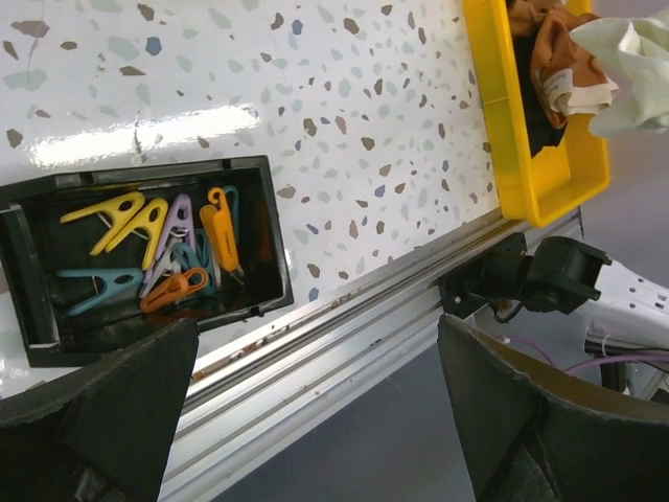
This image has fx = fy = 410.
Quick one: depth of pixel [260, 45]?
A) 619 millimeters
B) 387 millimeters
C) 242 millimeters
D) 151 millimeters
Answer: B)
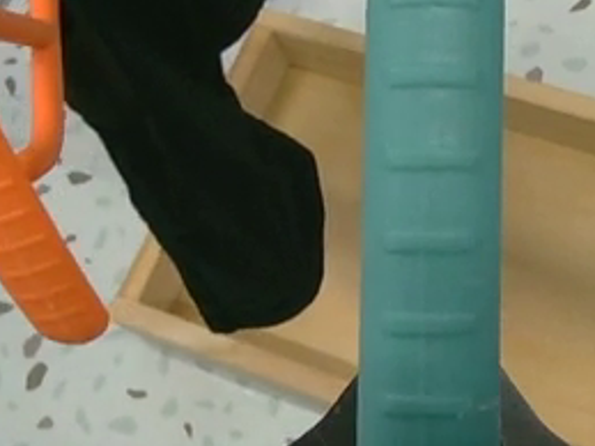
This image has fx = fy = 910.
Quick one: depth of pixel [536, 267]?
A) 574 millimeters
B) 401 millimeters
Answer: A)
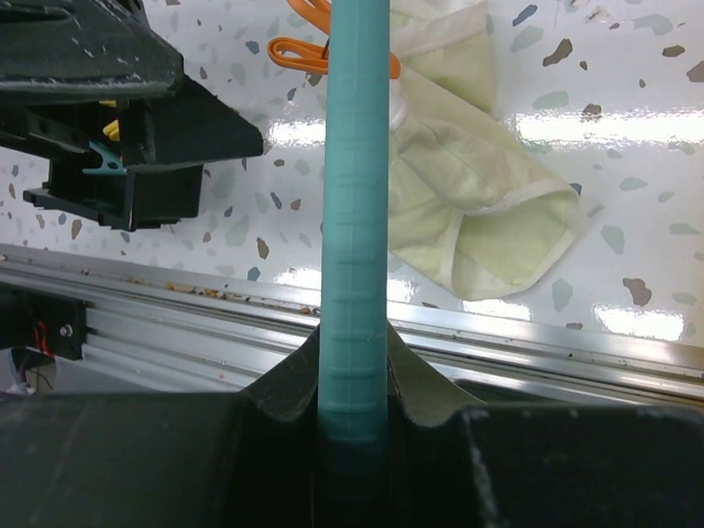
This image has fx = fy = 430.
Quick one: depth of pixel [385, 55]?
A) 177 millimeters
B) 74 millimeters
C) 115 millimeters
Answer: B)
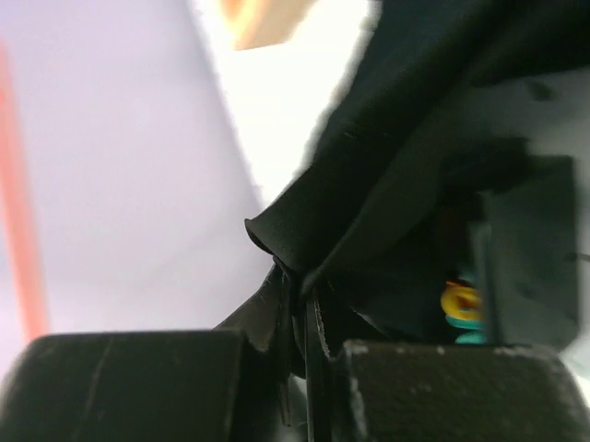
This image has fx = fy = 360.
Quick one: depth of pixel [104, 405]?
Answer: 30 millimeters
